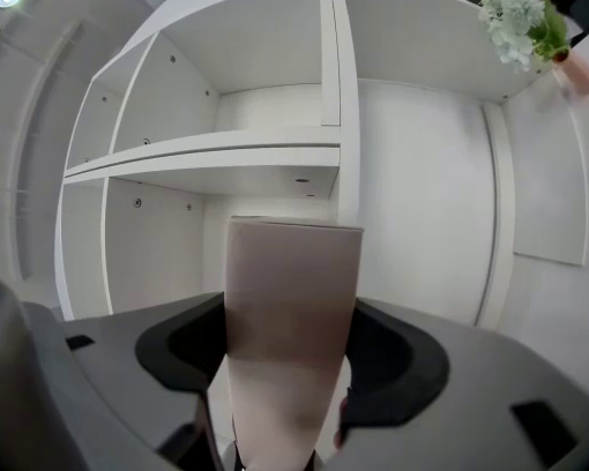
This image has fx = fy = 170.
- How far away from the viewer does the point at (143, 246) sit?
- 25.4 centimetres
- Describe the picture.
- A gripper with black pads holds a pinkish-brown, box-shaped object in front of empty white shelves, with pale flowers and green leaves at the top right.
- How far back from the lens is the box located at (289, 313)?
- 7.6 centimetres
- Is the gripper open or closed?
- It is partly open, with its fingers on either side of a pinkish-brown, box-shaped object.
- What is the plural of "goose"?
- Geese
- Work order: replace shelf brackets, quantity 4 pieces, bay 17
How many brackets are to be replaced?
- 4 pieces
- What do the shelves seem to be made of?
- They seem to be made of smooth white panels, probably laminated board.
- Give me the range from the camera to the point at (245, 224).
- 7.1 centimetres
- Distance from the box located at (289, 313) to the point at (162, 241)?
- 33.7 centimetres
